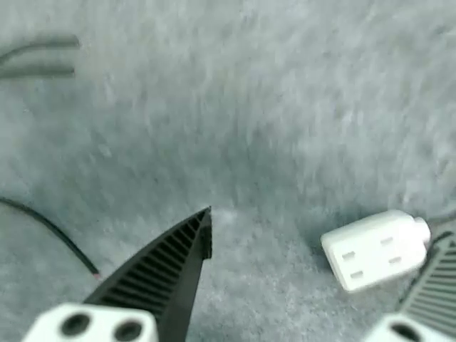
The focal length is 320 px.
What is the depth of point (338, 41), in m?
0.195
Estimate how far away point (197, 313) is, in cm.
20.2
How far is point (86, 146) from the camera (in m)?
0.214
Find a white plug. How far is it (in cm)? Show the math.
Pixel: (379, 247)
Endpoints: (330, 266), (428, 229)
Span in pixels = √((428 − 330)² + (266 − 229)²) = 105 px
Physical span ≈ 5.6 cm
Depth = focal length × physical span / span in pixels = 320 × 5.6 / 105 = 17.1 cm
